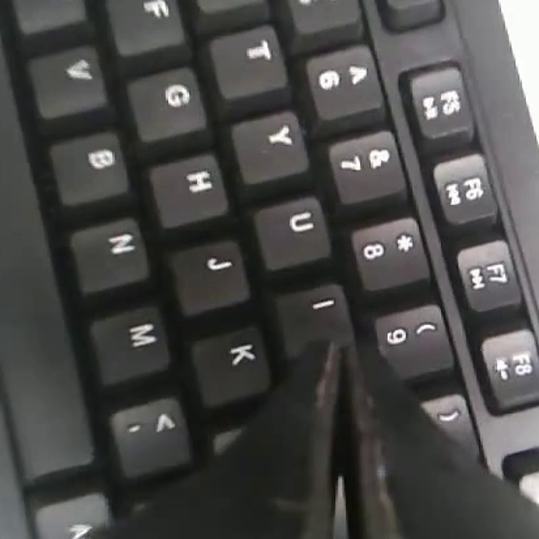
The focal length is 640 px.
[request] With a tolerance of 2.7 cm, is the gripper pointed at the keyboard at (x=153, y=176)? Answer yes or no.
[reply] no
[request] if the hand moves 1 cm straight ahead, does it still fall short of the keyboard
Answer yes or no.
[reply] yes
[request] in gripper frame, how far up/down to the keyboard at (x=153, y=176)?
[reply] up: 3.9 cm
